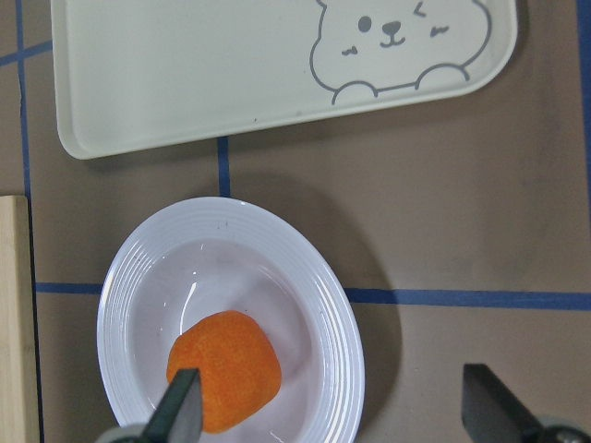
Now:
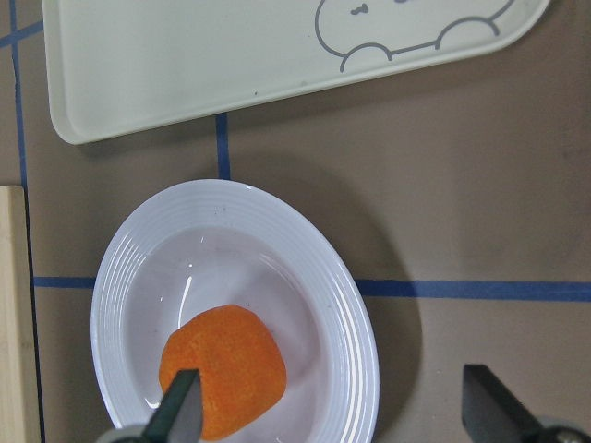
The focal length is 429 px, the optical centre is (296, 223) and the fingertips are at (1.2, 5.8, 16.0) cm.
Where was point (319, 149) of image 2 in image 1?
[312, 171]
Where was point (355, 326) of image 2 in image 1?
[344, 330]
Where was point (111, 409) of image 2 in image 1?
[116, 408]
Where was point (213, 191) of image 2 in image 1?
[216, 208]
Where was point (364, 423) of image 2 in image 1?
[351, 416]
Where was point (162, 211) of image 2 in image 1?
[168, 225]
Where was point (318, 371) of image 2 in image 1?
[310, 370]
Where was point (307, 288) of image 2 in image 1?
[301, 296]
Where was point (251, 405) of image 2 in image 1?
[251, 400]
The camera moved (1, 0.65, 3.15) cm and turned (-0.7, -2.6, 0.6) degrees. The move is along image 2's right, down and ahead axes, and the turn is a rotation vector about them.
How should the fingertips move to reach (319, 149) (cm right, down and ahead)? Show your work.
Same point in image 1: (312, 171)
Lens distortion: small, but the point shifts too little to triangulate reliably
Depth ≈ 26.7 cm
Right of the camera = (x - centre x) * depth / focal length = (319 - 296) * 26.7 / 429 = 1.4 cm
Down from the camera = (y - centre y) * depth / focal length = (149 - 223) * 26.7 / 429 = -4.6 cm
Offset = (right, down, depth) - fingertips = (1.4, -4.6, 26.7) - (1.2, 5.8, 16.0) = (0.2, -10.4, 10.7) cm
Would the fingertips close on that exact spot? no
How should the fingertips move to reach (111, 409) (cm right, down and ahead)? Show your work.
Same point in image 1: (116, 408)
Lens distortion: small
With the camera's turn undone = (116, 408) rotated by (0.7, 2.6, -0.6) degrees = (141, 400)
Disparity in x = 141 - 111 = 30 px
Pixels from centre = 141 - 296 = -155 px
Depth = (focal length * move right - pixels from centre * move ahead) / disparity = (429 * 1 - (-155) * 3.15) / 30 = (429 - (-488.25)) / 30 = 917.25 / 30 = 30.6 cm
Right of the camera = (x - centre x) * depth / focal length = (111 - 296) * 30.6 / 429 = -13.2 cm
Down from the camera = (y - centre y) * depth / focal length = (409 - 223) * 30.6 / 429 = 13.3 cm
Offset = (right, down, depth) - fingertips = (-13.2, 13.3, 30.6) - (1.2, 5.8, 16.0) = (-14.4, 7.5, 14.6) cm
Would the fingertips close on that exact spot? no
